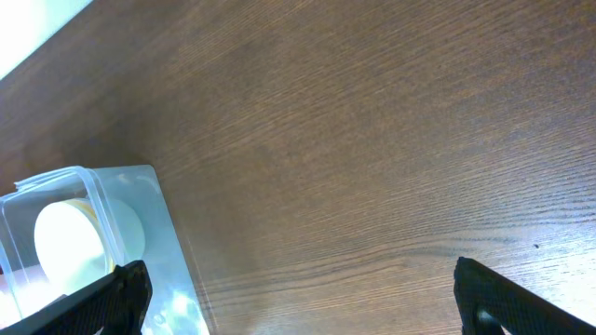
Tell me the along-axis distance from the gripper's tips to the container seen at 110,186. In inches, please.
8.1 in
Which direction and how far sideways to align the fingertips with the container, in inches?
left 7.7 in
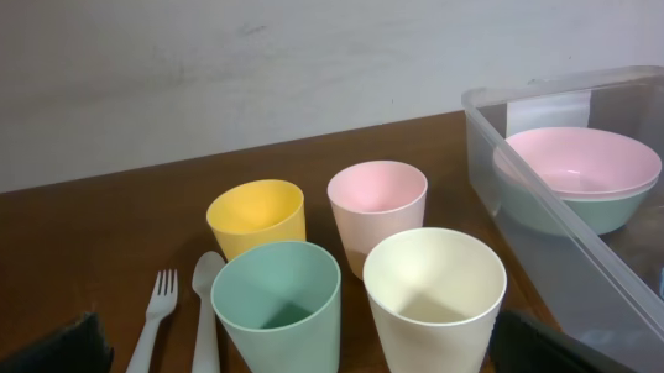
Tell me the along-axis distance from the gripper's tips to the container seen at 615,279. In inches, please.
3.2 in
Which direction and how far sideways to align the fingertips with the container seen at 615,279, in inches?
right 5.9 in
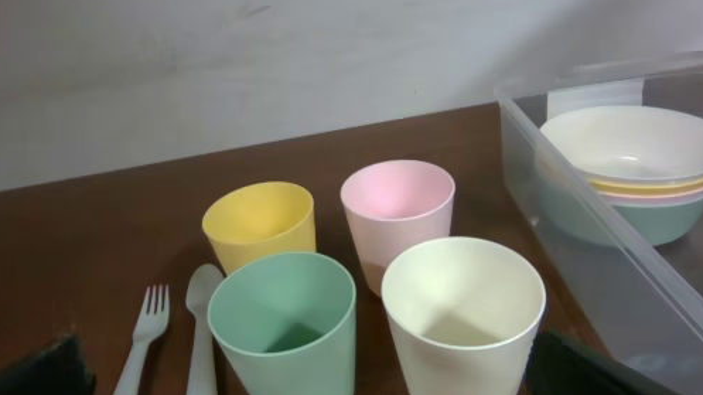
Tell me the along-axis distance from the gripper's tips to the pale yellow cup. In inches, please.
9.3 in
Which direction and how far sideways to align the fingertips with the pale yellow cup, in inches?
left 1.7 in
